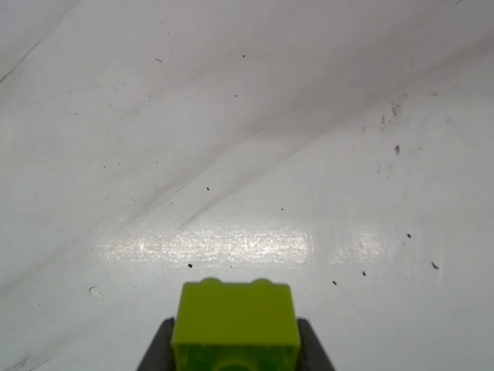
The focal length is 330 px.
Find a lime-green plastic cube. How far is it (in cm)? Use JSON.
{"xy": [235, 336], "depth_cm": 8.1}
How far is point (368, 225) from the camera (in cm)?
17.8
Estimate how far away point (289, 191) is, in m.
0.18
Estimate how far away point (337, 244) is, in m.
0.18
